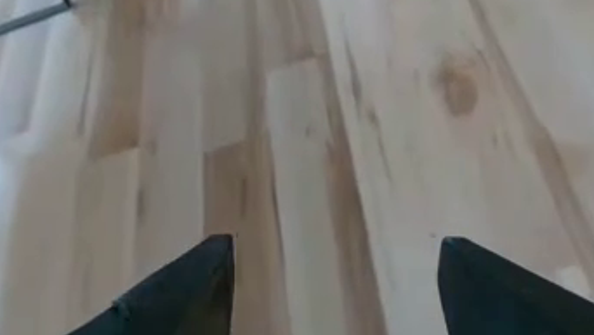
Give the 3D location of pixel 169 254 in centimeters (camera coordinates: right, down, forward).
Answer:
(-7.0, 4.8, 31.1)

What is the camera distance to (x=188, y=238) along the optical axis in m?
0.31

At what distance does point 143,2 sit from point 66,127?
12.1 cm

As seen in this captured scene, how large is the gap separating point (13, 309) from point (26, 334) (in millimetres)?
21

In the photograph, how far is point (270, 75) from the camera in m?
0.36

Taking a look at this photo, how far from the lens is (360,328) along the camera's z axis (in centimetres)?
25.8

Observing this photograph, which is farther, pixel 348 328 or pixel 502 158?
pixel 502 158

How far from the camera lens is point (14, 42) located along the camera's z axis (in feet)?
1.54

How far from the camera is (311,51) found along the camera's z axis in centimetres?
36.1

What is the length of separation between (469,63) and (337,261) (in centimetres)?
13.6

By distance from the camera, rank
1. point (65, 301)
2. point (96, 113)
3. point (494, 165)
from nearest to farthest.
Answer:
1. point (494, 165)
2. point (65, 301)
3. point (96, 113)

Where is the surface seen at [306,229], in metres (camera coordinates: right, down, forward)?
(0.005, 0.033, 0.293)

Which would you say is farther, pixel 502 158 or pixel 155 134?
pixel 155 134

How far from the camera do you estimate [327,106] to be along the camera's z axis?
13.08 inches

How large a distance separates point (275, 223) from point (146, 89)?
0.499 feet

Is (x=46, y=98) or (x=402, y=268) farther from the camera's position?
(x=46, y=98)

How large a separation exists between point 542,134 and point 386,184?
0.08 m

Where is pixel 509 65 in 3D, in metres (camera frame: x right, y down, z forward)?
(0.117, -0.056, 0.309)

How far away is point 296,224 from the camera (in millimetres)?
297

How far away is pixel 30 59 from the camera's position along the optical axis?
1.482ft

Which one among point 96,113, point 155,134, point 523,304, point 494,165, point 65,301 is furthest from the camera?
point 96,113

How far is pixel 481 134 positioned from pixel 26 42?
0.37 m

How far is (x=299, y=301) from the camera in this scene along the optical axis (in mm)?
274
